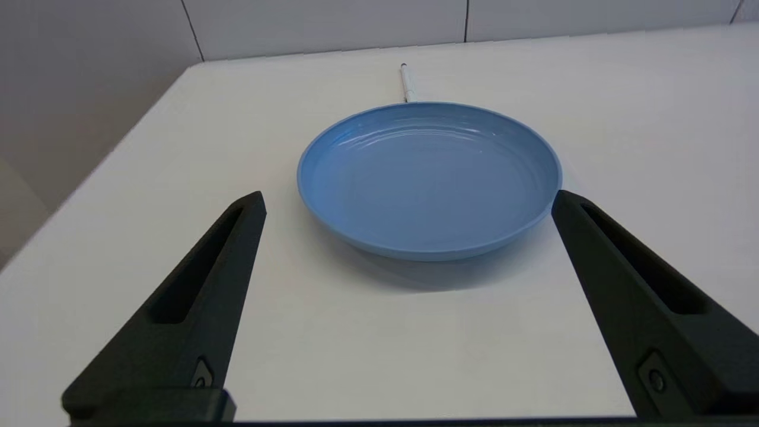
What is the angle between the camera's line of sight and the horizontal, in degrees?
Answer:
about 41°
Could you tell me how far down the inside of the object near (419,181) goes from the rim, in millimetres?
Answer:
about 24 millimetres
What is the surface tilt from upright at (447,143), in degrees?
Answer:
about 85°
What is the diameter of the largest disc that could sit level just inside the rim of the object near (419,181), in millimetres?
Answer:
about 192 millimetres
